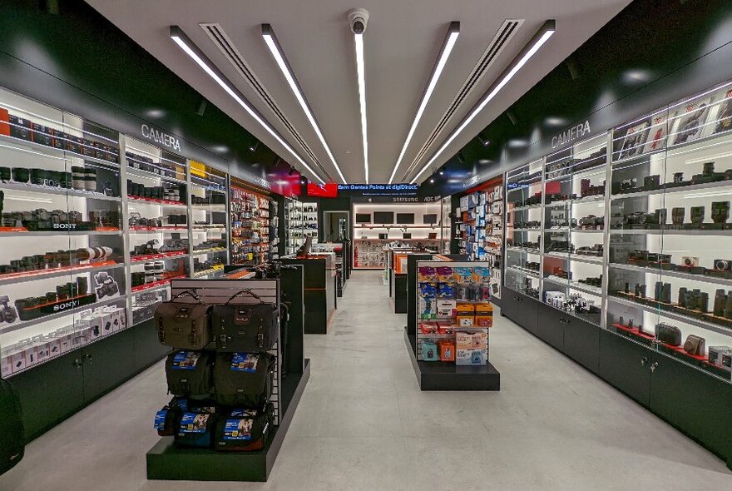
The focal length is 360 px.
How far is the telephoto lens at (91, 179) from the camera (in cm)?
379.9
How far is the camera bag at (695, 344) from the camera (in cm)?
303.3
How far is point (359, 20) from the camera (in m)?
3.20
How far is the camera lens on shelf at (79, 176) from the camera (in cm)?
369.5
